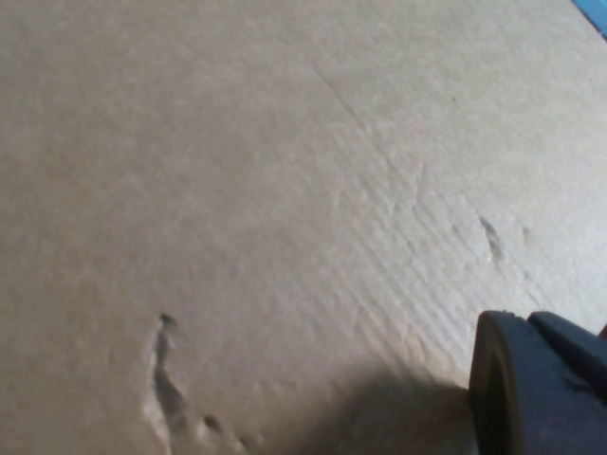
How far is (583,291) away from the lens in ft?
0.48

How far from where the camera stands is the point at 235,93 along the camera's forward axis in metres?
0.12

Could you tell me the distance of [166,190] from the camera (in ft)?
0.34

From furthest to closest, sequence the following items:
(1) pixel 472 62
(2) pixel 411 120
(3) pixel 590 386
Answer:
(1) pixel 472 62, (2) pixel 411 120, (3) pixel 590 386

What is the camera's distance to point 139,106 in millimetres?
108

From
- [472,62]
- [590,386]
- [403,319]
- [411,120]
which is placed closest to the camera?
[590,386]

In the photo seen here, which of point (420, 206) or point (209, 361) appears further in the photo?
point (420, 206)

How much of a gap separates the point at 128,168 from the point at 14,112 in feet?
0.07

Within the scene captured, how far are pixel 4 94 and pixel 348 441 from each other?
0.08m

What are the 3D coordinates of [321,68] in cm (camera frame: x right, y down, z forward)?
(0.4, -3.9, 13.7)

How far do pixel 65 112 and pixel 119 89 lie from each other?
0.01m

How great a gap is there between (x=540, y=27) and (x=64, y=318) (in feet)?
0.61

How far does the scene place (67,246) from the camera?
0.09m

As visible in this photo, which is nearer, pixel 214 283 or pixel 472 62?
pixel 214 283

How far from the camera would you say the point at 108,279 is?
9.0 centimetres

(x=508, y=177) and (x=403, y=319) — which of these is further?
(x=508, y=177)

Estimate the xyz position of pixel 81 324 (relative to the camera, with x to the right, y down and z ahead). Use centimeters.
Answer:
(-3.3, 1.3, 8.5)

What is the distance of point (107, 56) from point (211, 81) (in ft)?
0.07

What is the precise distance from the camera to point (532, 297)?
0.14 meters

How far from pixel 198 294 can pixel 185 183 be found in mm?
21

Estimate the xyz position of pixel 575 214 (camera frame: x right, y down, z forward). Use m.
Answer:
(0.074, -0.005, 0.160)

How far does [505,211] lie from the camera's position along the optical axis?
0.15 meters

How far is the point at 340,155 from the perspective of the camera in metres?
0.13
